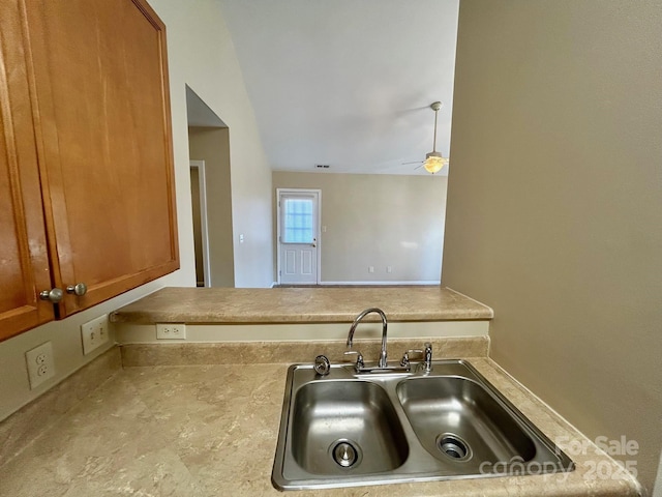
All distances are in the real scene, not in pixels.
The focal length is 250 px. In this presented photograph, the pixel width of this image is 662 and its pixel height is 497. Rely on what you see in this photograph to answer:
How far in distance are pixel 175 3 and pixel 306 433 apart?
7.43 feet

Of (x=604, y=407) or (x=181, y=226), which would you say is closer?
(x=604, y=407)

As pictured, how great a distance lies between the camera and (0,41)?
0.40m

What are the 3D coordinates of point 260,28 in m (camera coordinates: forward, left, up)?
(2.36, 0.67, 2.08)

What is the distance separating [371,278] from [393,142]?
2.90 meters

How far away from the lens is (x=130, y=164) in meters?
0.71

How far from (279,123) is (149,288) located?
3.23 meters

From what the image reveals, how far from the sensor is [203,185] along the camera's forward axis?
2492mm

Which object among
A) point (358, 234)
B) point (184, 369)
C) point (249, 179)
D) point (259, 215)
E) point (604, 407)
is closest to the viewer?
point (604, 407)

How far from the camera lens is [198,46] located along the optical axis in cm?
173

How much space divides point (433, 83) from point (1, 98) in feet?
11.5

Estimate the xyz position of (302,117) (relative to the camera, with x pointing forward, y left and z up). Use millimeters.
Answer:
(3545, 404, 1859)

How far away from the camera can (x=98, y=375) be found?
86cm

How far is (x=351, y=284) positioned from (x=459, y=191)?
4544 mm

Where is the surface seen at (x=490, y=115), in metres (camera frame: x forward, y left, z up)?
(1.03, -0.66, 0.55)

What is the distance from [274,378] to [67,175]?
0.82 meters

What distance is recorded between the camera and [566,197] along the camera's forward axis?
71 centimetres

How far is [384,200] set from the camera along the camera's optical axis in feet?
18.0

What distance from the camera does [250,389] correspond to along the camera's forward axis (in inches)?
33.8

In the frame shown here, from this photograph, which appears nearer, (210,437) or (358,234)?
(210,437)

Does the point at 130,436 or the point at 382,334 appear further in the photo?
the point at 382,334

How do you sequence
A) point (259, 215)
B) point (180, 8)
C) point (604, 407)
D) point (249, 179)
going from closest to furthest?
1. point (604, 407)
2. point (180, 8)
3. point (249, 179)
4. point (259, 215)

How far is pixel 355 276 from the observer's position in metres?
5.68
